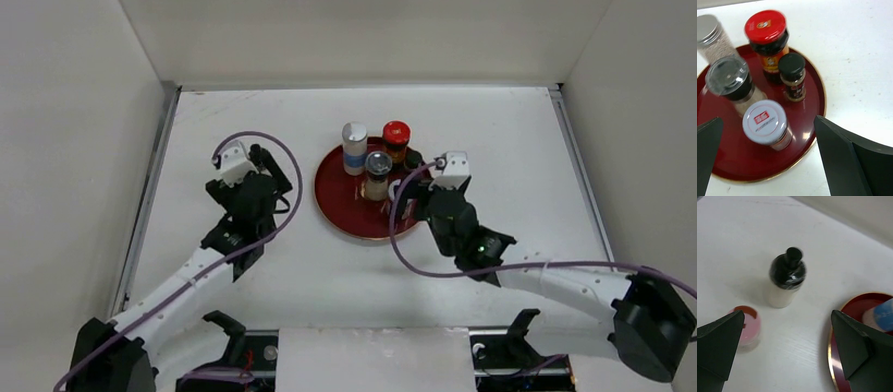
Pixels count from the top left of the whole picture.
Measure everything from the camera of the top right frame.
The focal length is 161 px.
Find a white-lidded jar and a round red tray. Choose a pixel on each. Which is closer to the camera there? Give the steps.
White-lidded jar: at (764, 122), depth ~ 22.1 cm
Round red tray: at (703, 106), depth ~ 37.0 cm
Compare the depths: 22.1 < 37.0
Closer: white-lidded jar
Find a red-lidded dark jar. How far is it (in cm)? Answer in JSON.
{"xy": [765, 30], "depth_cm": 23.8}
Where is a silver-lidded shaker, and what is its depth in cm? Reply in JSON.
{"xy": [703, 30], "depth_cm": 24.4}
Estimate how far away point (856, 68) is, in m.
0.334
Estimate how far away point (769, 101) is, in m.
0.232
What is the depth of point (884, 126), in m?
0.277
